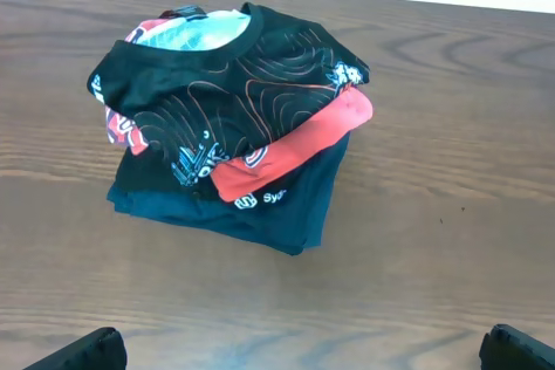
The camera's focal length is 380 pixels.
The axial distance from the jaws to the red T-shirt @ [302, 134] is fourteen inches.
From the end effector fingertips to the folded navy garment @ [278, 211] it is thirteen inches.
